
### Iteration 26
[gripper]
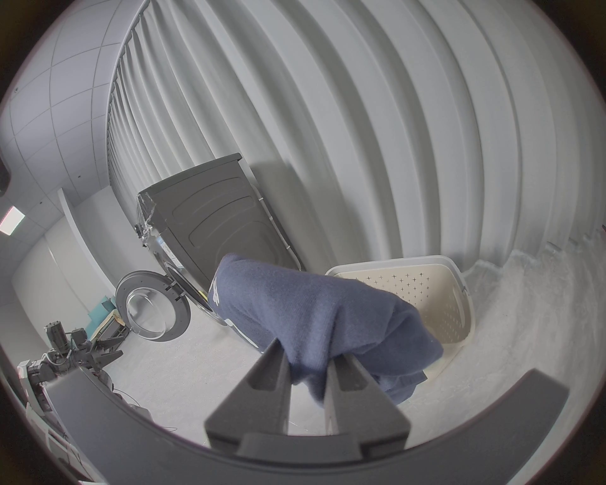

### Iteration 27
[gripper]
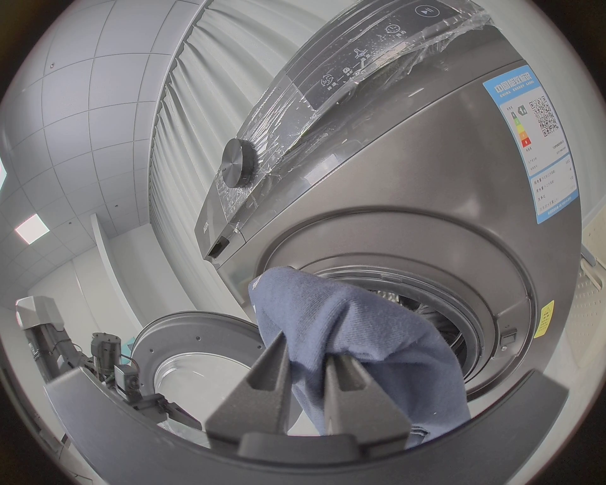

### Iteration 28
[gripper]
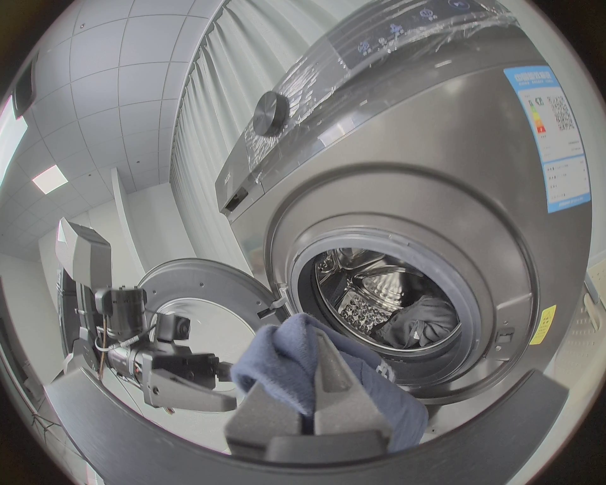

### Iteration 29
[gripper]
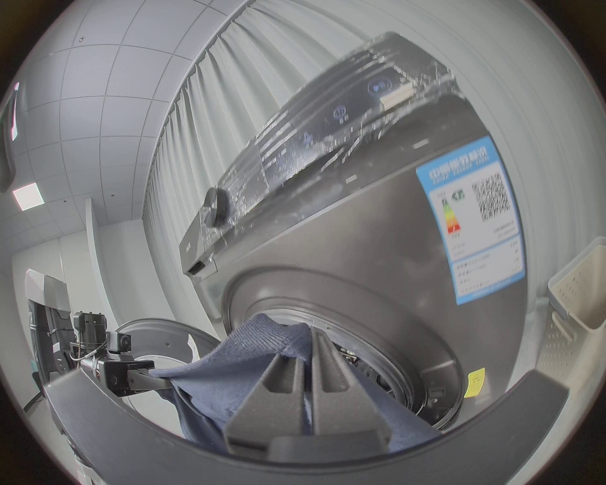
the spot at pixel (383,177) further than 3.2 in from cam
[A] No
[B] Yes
[B] Yes
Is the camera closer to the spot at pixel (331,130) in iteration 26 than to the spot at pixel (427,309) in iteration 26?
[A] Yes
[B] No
[B] No
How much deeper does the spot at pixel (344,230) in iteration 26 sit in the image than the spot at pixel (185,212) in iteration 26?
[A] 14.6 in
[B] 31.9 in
[A] 14.6 in
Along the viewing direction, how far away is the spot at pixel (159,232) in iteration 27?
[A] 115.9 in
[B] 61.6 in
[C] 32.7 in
[A] 115.9 in
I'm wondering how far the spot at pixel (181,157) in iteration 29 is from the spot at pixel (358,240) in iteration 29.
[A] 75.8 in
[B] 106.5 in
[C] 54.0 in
[A] 75.8 in
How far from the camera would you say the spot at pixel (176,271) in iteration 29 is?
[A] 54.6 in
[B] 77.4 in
[B] 77.4 in
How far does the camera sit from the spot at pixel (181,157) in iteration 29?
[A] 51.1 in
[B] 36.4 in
[A] 51.1 in
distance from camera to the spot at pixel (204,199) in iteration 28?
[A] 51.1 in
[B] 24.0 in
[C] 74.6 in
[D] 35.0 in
[C] 74.6 in
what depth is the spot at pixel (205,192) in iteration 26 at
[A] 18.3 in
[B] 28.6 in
[A] 18.3 in
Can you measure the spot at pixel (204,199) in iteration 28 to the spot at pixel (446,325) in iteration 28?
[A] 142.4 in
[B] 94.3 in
[B] 94.3 in
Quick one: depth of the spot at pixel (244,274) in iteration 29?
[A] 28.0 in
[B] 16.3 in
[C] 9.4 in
[C] 9.4 in
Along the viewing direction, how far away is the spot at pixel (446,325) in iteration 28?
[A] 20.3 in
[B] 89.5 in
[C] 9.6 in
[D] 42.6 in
[C] 9.6 in
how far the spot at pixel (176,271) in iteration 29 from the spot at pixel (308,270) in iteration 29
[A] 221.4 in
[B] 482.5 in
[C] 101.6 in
[C] 101.6 in
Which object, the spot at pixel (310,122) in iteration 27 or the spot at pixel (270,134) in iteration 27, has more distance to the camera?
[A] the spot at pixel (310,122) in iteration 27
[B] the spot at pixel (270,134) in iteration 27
[B] the spot at pixel (270,134) in iteration 27
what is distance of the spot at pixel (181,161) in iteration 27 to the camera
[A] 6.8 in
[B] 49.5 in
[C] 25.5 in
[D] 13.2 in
[B] 49.5 in
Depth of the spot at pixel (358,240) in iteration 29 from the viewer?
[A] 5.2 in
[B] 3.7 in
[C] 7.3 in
[A] 5.2 in
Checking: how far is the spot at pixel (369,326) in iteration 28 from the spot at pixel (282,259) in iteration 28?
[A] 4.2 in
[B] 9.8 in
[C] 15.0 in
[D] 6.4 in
[C] 15.0 in
